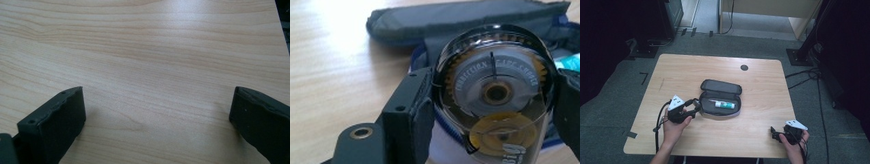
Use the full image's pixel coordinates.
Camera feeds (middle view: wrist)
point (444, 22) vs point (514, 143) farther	point (444, 22)
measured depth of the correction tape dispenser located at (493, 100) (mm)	96
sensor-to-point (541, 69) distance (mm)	91
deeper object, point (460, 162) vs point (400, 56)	point (400, 56)
